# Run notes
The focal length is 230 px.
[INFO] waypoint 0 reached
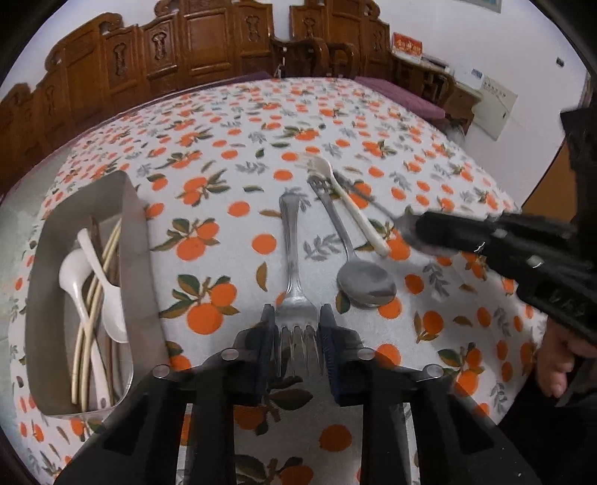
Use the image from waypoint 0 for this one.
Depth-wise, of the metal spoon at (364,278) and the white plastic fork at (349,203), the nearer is the metal spoon.
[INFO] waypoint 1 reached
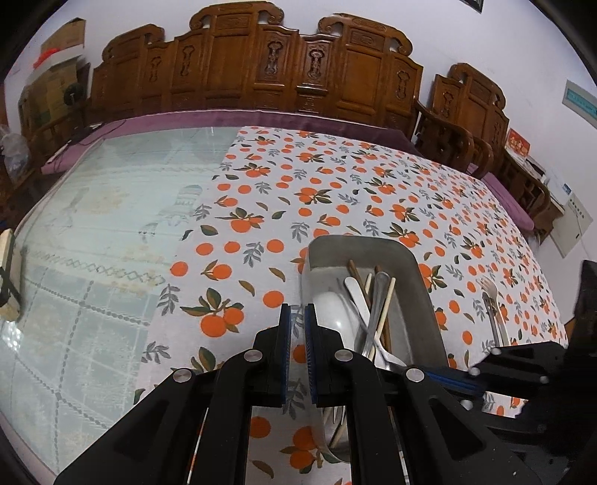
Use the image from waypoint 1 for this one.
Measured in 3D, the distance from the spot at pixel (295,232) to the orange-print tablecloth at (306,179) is 5.4 in.
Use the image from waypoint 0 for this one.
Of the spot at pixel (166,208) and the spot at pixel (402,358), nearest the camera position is the spot at pixel (402,358).
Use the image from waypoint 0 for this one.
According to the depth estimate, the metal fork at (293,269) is 6.9 in from the camera.
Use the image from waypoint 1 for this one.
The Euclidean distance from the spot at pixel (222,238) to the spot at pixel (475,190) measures 28.5 in.
